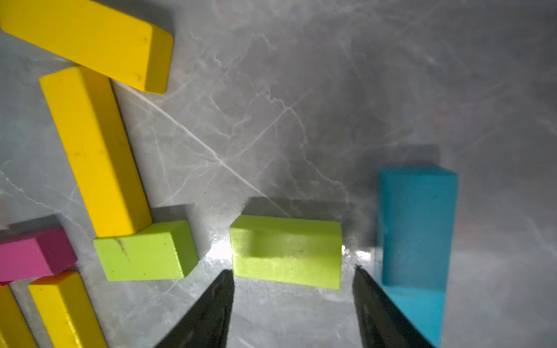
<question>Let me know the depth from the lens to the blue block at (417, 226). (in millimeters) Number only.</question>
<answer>89</answer>
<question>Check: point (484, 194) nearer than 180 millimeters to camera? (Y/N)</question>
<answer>Y</answer>
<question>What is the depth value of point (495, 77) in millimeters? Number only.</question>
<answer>85</answer>
